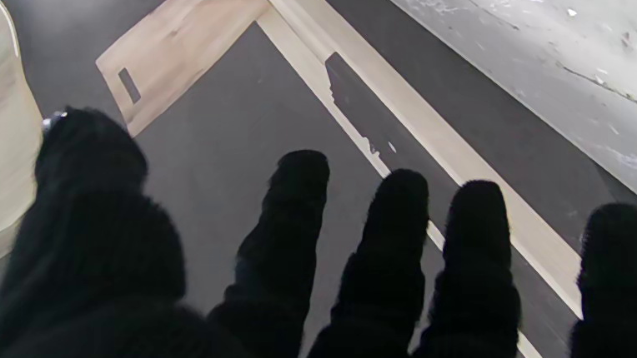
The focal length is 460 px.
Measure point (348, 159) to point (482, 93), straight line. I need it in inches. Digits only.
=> 7.0
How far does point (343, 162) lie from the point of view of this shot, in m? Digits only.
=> 0.561
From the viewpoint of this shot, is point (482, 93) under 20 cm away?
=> no
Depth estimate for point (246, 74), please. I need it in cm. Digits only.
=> 65.0
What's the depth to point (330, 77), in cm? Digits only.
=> 58.8
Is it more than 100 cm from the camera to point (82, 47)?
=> no
